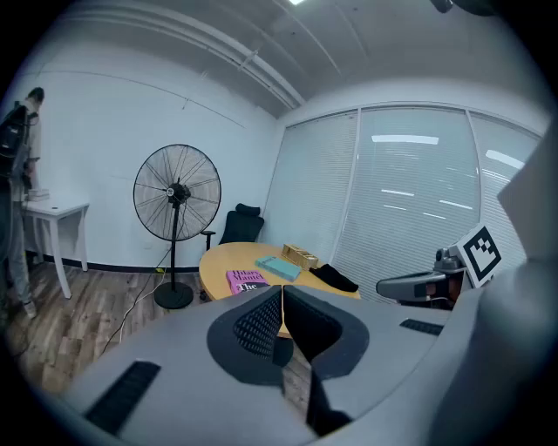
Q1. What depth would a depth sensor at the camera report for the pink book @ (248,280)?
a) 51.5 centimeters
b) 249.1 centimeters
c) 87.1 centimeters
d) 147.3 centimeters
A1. a

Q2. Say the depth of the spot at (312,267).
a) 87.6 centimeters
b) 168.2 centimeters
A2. a

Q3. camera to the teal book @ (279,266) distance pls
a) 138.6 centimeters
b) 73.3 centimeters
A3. b

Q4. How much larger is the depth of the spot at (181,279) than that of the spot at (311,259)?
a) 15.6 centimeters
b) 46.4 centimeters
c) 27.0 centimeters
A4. b

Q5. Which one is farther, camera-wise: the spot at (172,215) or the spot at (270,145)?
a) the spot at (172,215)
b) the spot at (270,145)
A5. b

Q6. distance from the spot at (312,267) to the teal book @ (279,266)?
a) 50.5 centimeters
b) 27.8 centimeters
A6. b

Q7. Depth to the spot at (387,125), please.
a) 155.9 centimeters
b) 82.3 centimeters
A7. b

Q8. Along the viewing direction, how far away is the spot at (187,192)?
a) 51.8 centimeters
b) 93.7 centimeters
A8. b

